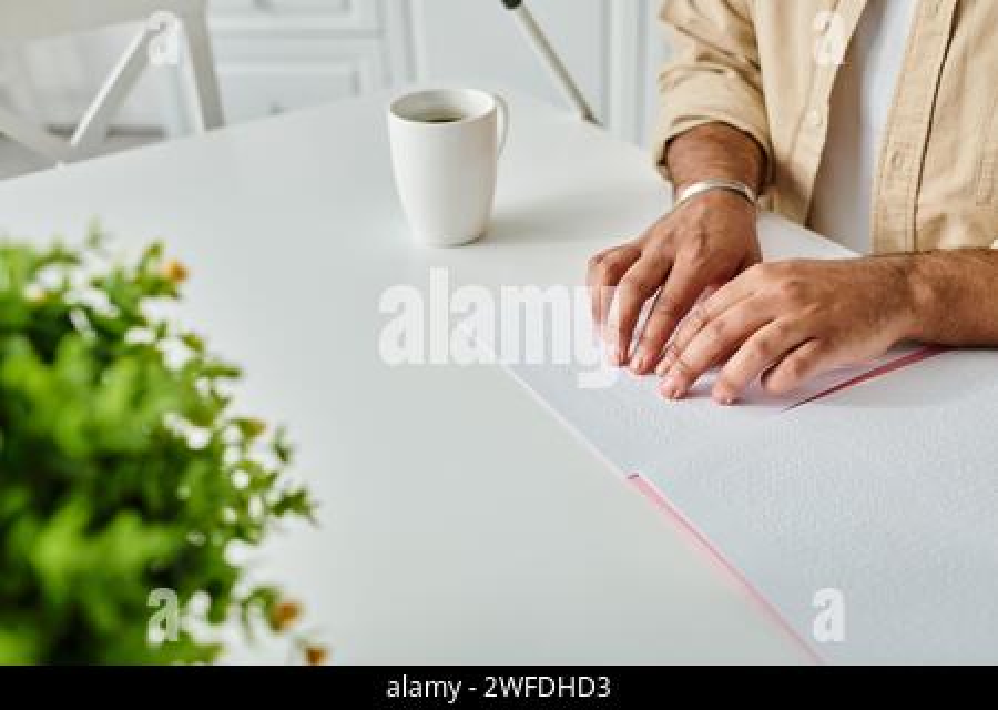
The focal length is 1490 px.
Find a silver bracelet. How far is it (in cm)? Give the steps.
Location: (715, 187)
Edge pixels: (677, 196), (752, 189)
Size in pixels = √((752 - 677)² + (196 - 189)²) = 75 px
Real size ≈ 5.7 cm
Depth = focal length × real size / size in pixels = 1490 × 5.7 / 75 = 113.2 cm
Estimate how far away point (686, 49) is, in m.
1.29
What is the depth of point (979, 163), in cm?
112.9
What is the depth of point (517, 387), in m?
0.94
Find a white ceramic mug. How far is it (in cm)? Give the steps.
Location: (446, 160)
Edge pixels: (444, 245), (449, 89)
Size in pixels = √((449 - 444)² + (245 - 89)²) = 156 px
Real size ≈ 11.1 cm
Depth = focal length × real size / size in pixels = 1490 × 11.1 / 156 = 106.0 cm
